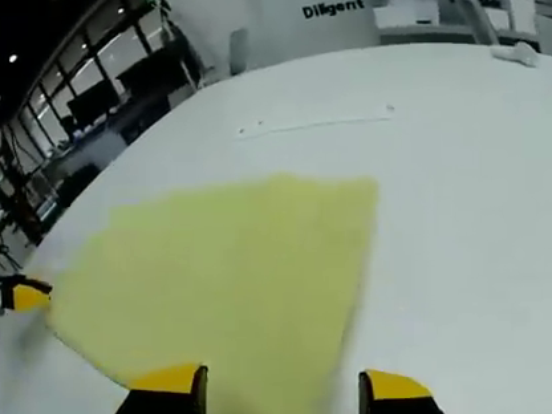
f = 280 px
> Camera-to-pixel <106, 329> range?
0.203 metres or so.
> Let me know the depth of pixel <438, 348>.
Roughly 0.115 metres.
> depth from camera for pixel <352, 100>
0.414 metres or so.
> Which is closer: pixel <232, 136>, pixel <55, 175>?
Should be pixel <232, 136>.
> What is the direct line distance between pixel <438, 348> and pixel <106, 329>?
Roughly 0.260 metres.
